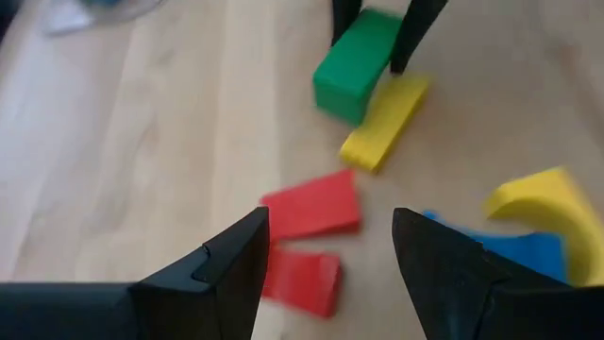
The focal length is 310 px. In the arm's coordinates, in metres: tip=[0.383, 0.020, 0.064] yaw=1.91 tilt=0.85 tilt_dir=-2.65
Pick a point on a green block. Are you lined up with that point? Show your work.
Green block: at (349, 71)
Spot straight below the gripper: (344, 264)
Gap right in the image: about 0.011 m
Gap up in the image: about 0.088 m
Image right, in the arm's axes = (cos(yaw), sin(yaw)) = (cos(1.91), sin(1.91)) = (-0.333, 0.943)
Image up, in the arm's axes = (-sin(yaw), cos(yaw)) = (-0.943, -0.333)
Move = gap right * image right + gap up * image up = 0.011 * (-0.333, 0.943) + 0.088 * (-0.943, -0.333) = (-0.087, -0.019) m
New position = tip + move = (0.383, 0.020) + (-0.087, -0.019) = (0.296, 0.001) m
Distance to move = sqrt((-0.087)^2 + (-0.019)^2) = 0.089 m
Lined up (within 0.02 m)? 0.089 >= 0.02, so no
